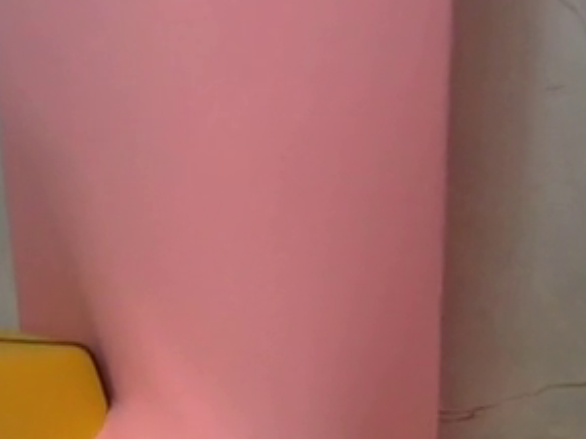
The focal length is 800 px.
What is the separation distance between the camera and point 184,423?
0.133 m

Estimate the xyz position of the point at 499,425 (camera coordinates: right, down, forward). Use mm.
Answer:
(26, 26, 100)

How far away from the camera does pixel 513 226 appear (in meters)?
0.095

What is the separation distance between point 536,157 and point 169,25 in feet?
0.186

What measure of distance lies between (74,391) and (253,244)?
4.5cm

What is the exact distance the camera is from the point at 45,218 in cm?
14.7

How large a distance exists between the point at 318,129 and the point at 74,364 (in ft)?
0.205

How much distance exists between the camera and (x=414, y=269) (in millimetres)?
103

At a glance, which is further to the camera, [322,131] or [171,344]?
[171,344]

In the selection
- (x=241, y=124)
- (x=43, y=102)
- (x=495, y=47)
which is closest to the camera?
(x=495, y=47)

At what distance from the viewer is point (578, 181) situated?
0.090 meters

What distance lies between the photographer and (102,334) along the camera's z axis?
0.466 feet

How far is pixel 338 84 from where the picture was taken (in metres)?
0.105

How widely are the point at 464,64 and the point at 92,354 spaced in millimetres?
86

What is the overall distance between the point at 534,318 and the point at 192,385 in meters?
0.059

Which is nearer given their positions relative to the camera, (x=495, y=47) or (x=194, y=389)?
(x=495, y=47)

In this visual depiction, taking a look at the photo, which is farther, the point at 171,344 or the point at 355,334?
the point at 171,344

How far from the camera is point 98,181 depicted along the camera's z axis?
13.5 cm

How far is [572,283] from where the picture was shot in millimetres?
92

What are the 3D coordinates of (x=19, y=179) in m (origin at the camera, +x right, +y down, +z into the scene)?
(-0.052, -0.008, 0.149)

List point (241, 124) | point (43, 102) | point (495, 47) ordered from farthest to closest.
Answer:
point (43, 102), point (241, 124), point (495, 47)

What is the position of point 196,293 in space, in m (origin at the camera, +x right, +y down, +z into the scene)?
(-0.015, 0.012, 0.126)

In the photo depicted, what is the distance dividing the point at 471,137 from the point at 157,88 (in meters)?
0.050
